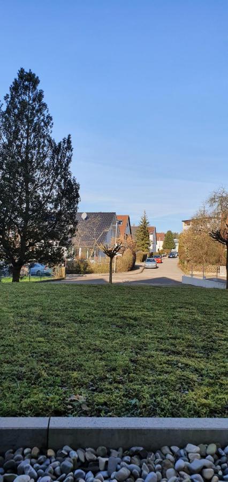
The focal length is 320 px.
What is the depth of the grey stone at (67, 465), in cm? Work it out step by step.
Opposite edges: (66, 459), (66, 474)
True size ≈ 8.4 cm
Apparent size = 474 - 459 = 15 px
Depth = focal length · true size / apparent size = 320 · 8.4 / 15 = 179.2 cm
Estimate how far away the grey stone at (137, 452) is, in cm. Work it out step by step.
Opposite edges: (129, 450), (144, 452)
True size ≈ 9.0 cm
Apparent size = √((144 - 129)² + (452 - 450)²) = 15 px
Depth = focal length · true size / apparent size = 320 · 9.0 / 15 = 192.0 cm
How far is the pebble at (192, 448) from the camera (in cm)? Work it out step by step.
Opposite edges: (185, 448), (199, 448)
True size ≈ 8.6 cm
Apparent size = 199 - 185 = 14 px
Depth = focal length · true size / apparent size = 320 · 8.6 / 14 = 196.6 cm
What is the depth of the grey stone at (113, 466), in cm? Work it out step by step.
Opposite edges: (113, 457), (110, 476)
True size ≈ 11.0 cm
Apparent size = √((113 - 110)² + (476 - 457)²) = 19 px
Depth = focal length · true size / apparent size = 320 · 11.0 / 19 = 185.3 cm
